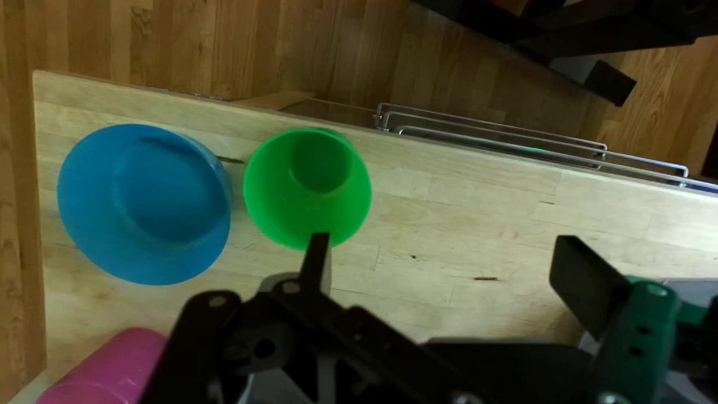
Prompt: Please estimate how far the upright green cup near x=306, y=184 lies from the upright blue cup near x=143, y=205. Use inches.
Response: roughly 5.3 in

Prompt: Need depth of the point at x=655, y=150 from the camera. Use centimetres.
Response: Its depth is about 122.4 cm.

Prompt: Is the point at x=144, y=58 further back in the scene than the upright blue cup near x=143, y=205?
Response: yep

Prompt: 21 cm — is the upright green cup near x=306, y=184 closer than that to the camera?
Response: nope

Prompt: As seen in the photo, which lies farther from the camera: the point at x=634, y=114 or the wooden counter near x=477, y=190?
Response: the point at x=634, y=114

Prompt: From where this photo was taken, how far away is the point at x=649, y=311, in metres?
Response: The camera is 0.100 m from the point at x=649, y=311.

